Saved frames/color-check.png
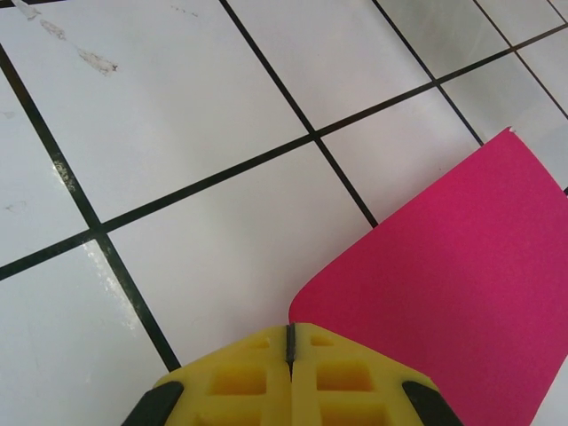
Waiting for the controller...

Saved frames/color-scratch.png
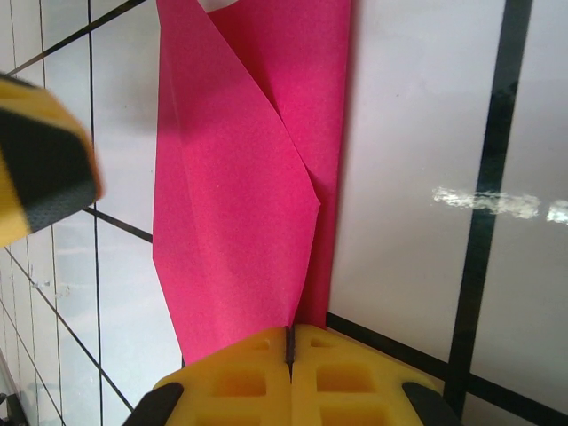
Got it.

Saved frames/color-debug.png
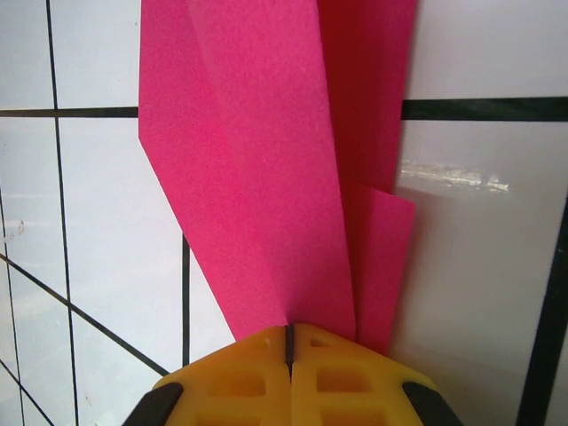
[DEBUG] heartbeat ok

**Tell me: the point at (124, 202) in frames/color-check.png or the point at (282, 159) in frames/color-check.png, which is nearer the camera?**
the point at (124, 202) in frames/color-check.png

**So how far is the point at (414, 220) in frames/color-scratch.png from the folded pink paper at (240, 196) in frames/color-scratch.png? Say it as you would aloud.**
five centimetres

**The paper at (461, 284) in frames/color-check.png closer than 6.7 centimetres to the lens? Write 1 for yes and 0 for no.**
0

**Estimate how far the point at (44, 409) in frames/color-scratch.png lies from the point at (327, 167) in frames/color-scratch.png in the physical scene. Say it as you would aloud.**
forty-three centimetres

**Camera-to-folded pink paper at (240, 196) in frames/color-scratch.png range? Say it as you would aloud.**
ten centimetres

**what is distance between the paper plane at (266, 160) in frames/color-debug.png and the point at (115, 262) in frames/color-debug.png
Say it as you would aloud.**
ten centimetres

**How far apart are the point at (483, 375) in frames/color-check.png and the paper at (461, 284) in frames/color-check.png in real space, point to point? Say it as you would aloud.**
three centimetres

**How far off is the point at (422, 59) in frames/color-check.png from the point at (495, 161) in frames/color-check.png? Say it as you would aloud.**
nine centimetres

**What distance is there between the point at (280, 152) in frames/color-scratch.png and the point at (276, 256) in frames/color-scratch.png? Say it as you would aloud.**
three centimetres

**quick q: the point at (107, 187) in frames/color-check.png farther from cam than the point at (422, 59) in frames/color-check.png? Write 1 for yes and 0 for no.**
0

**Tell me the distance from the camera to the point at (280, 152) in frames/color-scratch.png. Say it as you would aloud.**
nine centimetres

